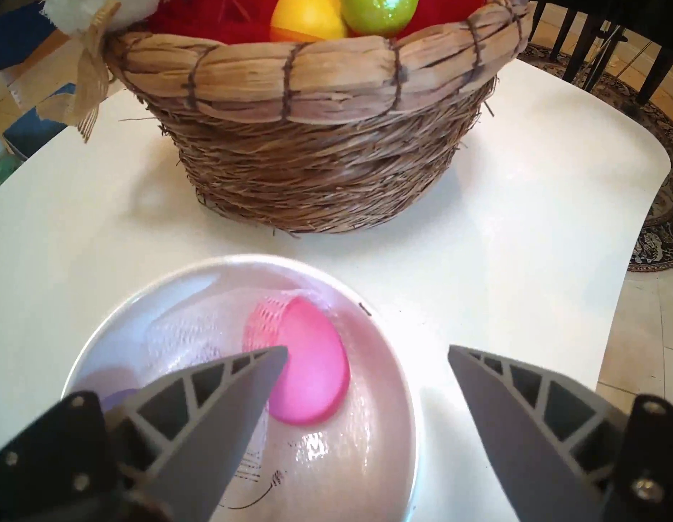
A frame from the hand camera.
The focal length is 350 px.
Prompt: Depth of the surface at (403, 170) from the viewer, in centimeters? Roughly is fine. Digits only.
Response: 18

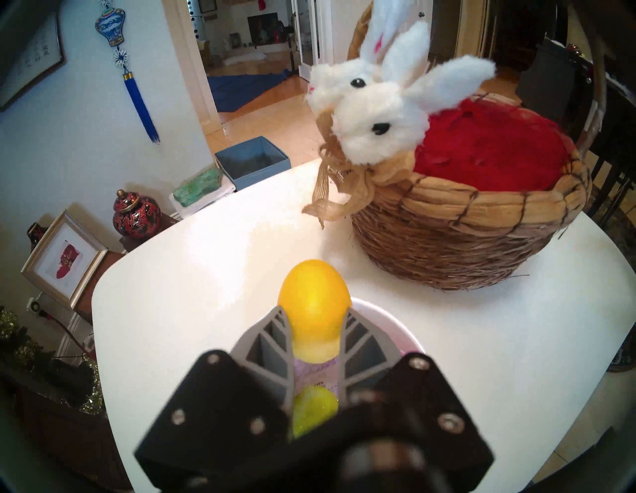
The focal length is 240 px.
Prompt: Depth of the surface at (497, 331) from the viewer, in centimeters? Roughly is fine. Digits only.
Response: 20

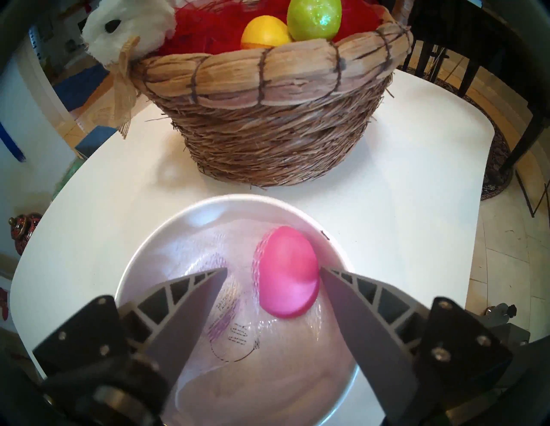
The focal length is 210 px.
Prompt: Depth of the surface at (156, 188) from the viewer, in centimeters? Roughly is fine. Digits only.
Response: 21

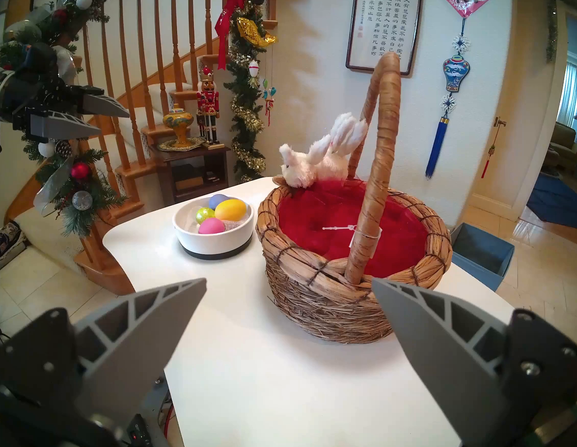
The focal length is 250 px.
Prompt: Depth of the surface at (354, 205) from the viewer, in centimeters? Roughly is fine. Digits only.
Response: 35

